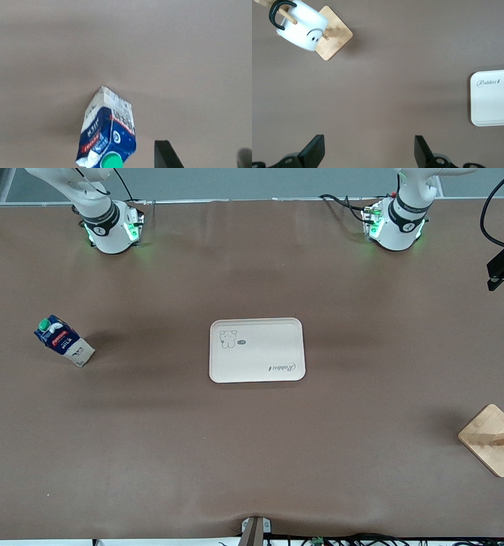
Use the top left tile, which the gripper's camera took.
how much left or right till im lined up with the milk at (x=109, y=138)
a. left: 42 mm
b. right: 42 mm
b. right: 42 mm
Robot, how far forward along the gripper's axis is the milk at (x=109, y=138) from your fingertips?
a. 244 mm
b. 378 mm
a. 244 mm
